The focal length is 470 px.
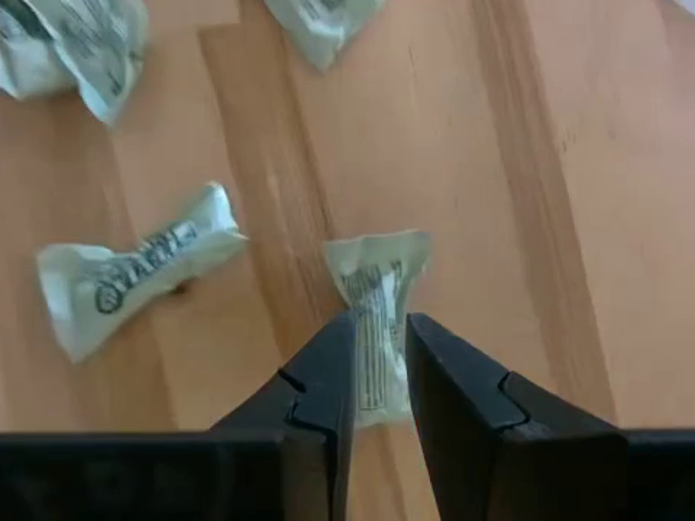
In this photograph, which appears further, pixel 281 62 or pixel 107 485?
pixel 281 62

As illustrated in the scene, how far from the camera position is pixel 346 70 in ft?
0.453

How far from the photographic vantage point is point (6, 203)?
0.129 m

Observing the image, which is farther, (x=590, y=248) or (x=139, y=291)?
(x=590, y=248)

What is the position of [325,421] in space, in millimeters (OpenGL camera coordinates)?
(-3, -21, -60)

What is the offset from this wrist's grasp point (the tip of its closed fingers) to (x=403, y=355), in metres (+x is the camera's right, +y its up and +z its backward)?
(0.005, -0.008, -0.020)

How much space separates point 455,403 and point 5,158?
0.442ft

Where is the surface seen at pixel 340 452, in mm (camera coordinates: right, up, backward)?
(-1, -29, -71)

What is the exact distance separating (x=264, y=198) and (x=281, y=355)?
0.148ft

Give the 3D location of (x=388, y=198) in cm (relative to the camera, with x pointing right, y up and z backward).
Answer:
(1.2, 1.8, -13.9)

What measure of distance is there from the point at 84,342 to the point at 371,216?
0.086 metres

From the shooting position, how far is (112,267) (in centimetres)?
12.5

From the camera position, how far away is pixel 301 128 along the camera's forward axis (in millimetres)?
137

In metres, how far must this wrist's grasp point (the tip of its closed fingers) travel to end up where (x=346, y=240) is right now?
0.033

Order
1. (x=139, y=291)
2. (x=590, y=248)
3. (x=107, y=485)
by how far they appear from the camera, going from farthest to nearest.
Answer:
1. (x=590, y=248)
2. (x=139, y=291)
3. (x=107, y=485)

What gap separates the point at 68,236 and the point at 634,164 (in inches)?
6.67

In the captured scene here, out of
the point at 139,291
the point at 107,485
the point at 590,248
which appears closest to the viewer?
the point at 107,485

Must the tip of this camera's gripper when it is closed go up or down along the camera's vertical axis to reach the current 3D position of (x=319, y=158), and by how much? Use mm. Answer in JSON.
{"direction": "up", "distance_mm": 47}

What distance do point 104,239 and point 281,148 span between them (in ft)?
0.184

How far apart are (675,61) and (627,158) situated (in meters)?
0.035

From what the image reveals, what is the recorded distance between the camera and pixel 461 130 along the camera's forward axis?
0.141 meters

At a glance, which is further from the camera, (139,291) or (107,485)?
(139,291)

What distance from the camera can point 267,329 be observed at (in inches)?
5.32

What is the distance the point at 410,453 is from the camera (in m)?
0.138

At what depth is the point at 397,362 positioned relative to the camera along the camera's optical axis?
129 millimetres

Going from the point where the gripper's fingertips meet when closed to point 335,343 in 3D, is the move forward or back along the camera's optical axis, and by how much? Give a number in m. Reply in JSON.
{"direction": "back", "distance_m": 0.022}

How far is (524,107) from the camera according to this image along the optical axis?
0.143 metres
